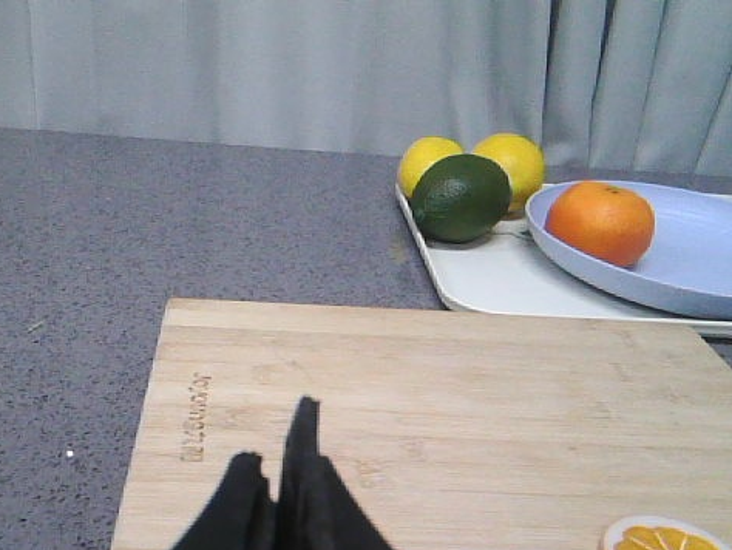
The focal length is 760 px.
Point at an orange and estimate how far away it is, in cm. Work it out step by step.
Pixel: (598, 217)
Opposite edges: (557, 199), (650, 239)
Size in pixels = sqrt((650 - 557)^2 + (239 - 199)^2) = 101 px
Physical size: about 7.1 cm
Distance = focal length * physical size / size in pixels = 760 * 7.1 / 101 = 53.4 cm
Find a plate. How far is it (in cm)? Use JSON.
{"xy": [711, 263], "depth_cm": 61.6}
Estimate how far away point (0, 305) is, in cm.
47.4
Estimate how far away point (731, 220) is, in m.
0.645
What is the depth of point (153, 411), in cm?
36.2
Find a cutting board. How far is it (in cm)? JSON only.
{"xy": [491, 439], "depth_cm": 36.4}
